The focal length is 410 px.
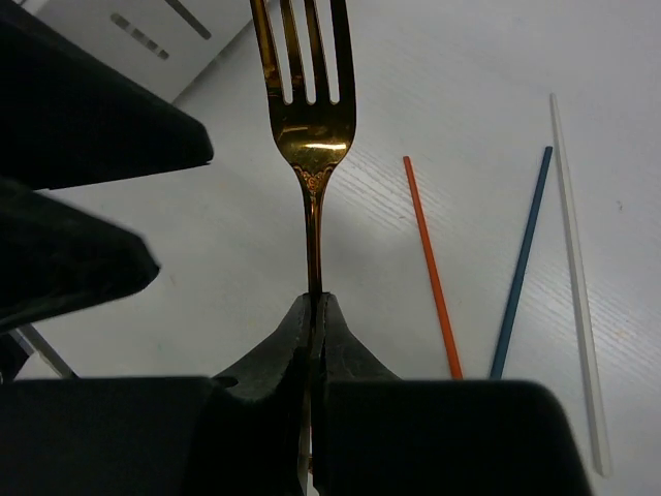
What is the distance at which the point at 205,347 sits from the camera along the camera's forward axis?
1.026 feet

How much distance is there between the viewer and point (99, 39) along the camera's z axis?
24.6 centimetres

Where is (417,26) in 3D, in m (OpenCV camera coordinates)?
(0.060, -0.158, 0.285)

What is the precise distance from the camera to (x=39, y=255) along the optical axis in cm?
7.7

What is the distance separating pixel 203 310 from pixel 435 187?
195 mm

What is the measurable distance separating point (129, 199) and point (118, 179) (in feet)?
0.741

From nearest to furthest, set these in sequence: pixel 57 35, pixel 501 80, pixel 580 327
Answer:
pixel 57 35 < pixel 580 327 < pixel 501 80

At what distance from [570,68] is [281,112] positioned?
225mm

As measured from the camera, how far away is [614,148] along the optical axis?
244 mm

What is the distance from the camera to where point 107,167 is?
0.443 ft

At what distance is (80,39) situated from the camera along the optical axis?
0.239 m

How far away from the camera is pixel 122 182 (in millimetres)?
347

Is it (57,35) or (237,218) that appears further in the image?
(237,218)

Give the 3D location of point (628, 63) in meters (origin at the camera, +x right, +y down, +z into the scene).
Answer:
(0.180, -0.114, 0.246)

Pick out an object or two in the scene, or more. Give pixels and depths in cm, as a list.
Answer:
- thin orange stick [433,269]: 26.8 cm
- gold metal fork [311,124]: 12.2 cm

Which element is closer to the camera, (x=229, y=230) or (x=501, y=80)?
(x=501, y=80)

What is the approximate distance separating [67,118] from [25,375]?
34.4cm

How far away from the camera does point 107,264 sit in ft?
0.263
